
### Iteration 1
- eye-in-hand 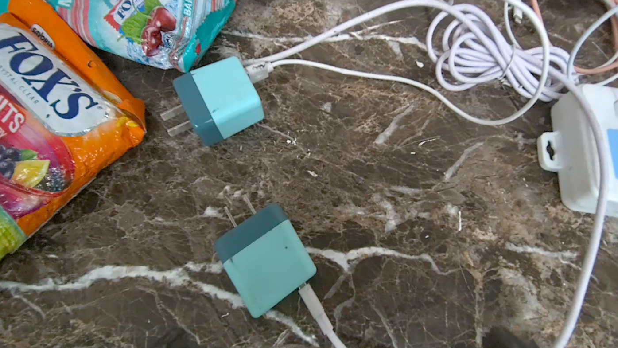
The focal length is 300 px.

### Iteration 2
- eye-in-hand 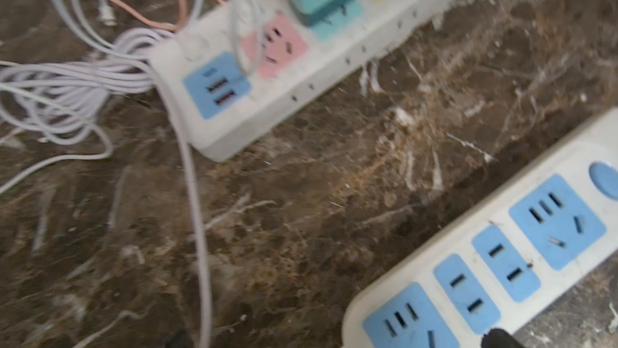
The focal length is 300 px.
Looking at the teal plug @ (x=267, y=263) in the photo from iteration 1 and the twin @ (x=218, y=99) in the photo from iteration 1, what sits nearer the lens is the teal plug.
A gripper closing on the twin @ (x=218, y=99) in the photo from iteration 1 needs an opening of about 4.4 centimetres.
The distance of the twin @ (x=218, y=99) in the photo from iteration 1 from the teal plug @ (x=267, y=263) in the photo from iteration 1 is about 10.0 centimetres.
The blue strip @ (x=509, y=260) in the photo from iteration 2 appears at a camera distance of 14.4 centimetres.
